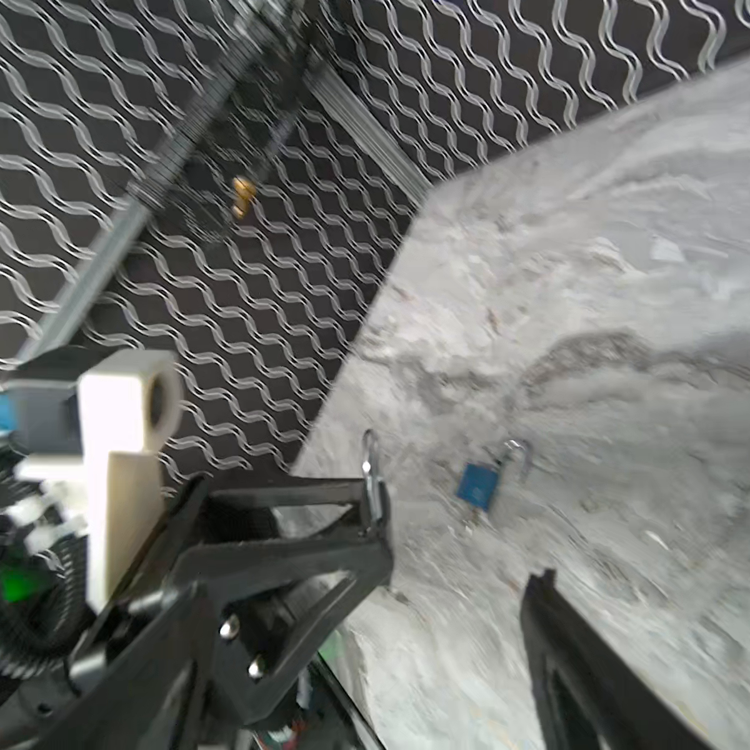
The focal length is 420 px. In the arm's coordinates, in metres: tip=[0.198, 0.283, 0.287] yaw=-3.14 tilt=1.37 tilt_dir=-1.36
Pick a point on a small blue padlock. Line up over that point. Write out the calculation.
Small blue padlock: at (482, 475)
Spot straight below the gripper: (720, 739)
Error right in the picture ≈ -0.098 m
Error up in the picture ≈ 0.192 m
Picture right, in the arm's axes = (cos(yaw), sin(yaw)) = (cos(-3.14), sin(-3.14)) = (-1.000, -0.002)
Picture up, in the arm's axes = (-sin(yaw), cos(yaw)) = (0.002, -1.000)
Move = error right × picture right + error up × picture up = -0.098 × (-1.000, -0.002) + 0.192 × (0.002, -1.000) = (0.098, -0.192) m
New position = tip + move = (0.198, 0.283) + (0.098, -0.192) = (0.296, 0.091) m
Length of the move = √(0.098² + (-0.192)²) = 0.216 m
Lined up before moving (within 0.02 m)? 0.216 ≥ 0.02, so no
